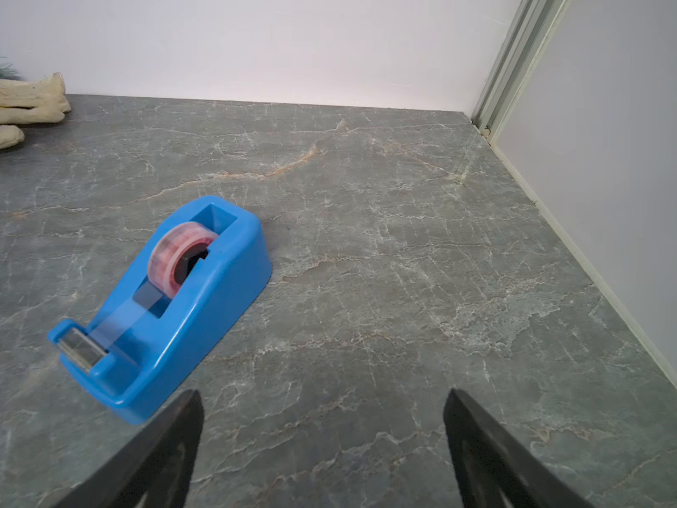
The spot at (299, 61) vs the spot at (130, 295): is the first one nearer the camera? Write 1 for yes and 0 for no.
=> 0
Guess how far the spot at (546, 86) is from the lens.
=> The range from the camera to the spot at (546, 86) is 352 mm.
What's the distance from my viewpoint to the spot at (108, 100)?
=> Relative to the camera, the spot at (108, 100) sits at a depth of 346 mm.
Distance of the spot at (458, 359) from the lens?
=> The z-distance from the camera to the spot at (458, 359) is 189 mm.
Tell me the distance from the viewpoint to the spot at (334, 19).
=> The spot at (334, 19) appears at a camera distance of 342 mm.
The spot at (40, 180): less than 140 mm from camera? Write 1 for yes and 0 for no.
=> 0
